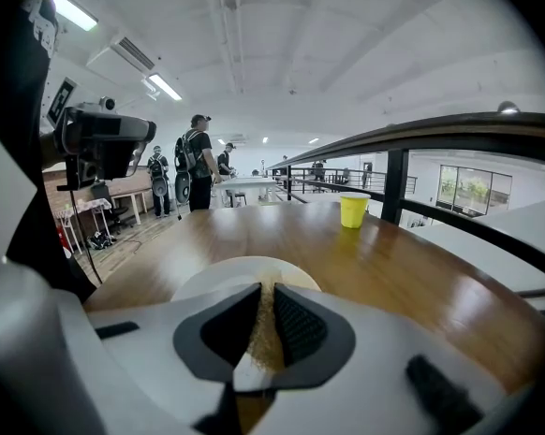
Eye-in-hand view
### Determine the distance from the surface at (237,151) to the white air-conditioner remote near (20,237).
No white air-conditioner remote in view, so I can't say.

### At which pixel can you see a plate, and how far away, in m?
(217,278), 0.16 m

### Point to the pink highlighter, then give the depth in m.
I can't find the pink highlighter in this picture.

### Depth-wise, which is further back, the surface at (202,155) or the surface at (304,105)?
The surface at (304,105).

